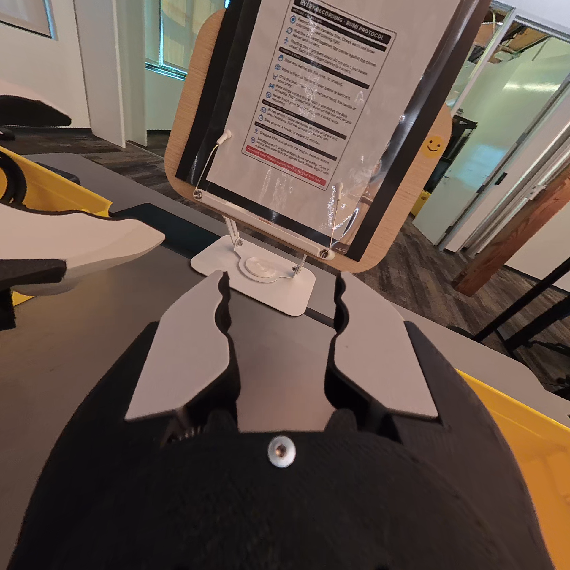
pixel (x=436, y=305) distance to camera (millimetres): 2243
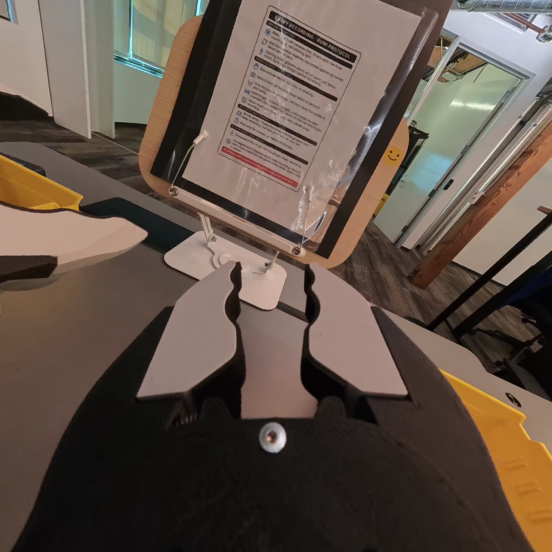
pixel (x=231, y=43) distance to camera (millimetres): 294
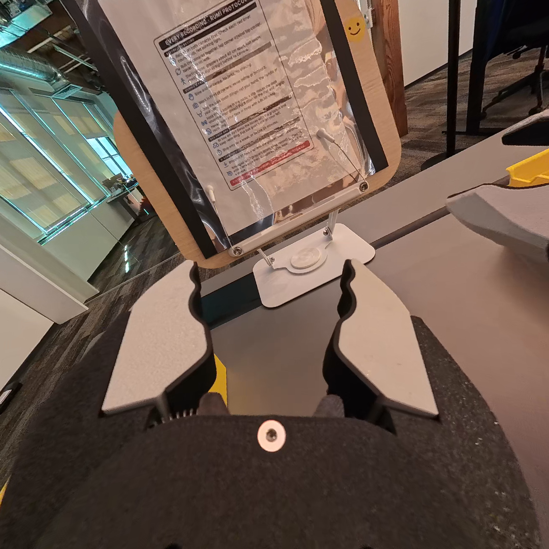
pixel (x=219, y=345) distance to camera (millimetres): 398
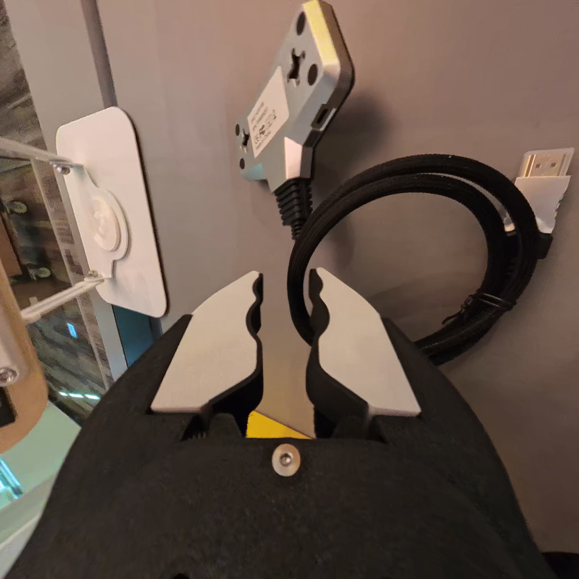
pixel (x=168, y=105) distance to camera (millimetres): 210
